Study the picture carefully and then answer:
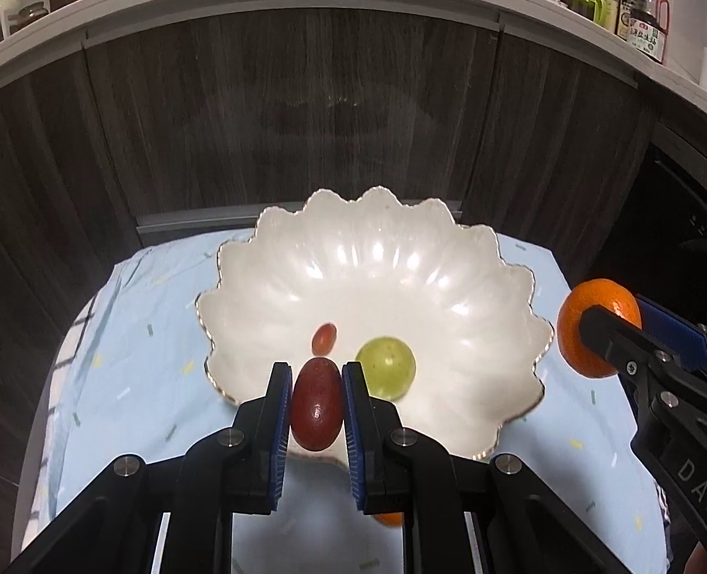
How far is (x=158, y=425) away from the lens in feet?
0.752

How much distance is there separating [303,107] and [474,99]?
0.845ft

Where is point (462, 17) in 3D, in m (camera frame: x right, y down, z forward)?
(0.163, -0.369, 0.350)

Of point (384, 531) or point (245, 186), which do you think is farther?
point (245, 186)

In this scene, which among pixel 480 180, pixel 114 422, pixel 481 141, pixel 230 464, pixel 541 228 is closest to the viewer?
pixel 230 464

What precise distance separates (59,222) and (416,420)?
67.3 cm

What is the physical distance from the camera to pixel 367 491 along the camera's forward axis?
63 millimetres

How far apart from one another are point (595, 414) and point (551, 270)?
191 millimetres

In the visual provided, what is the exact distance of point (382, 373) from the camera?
0.801ft

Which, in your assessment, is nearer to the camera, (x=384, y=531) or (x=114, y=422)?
(x=384, y=531)

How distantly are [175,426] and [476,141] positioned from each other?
56.0 cm

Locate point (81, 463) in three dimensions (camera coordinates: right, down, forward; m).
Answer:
(-0.215, 0.146, 0.187)

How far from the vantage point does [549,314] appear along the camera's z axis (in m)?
0.342

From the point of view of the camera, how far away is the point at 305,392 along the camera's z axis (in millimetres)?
107

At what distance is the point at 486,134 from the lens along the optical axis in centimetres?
49.4

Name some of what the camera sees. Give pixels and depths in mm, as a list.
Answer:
- mandarin [601,295]: 127 mm
- small red grape [323,337]: 287 mm
- white scalloped bowl [432,269]: 357 mm
- green grape [385,360]: 245 mm
- dark red oval fruit [317,403]: 105 mm

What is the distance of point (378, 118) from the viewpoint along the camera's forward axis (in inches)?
18.07

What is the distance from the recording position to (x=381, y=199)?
1.185 ft
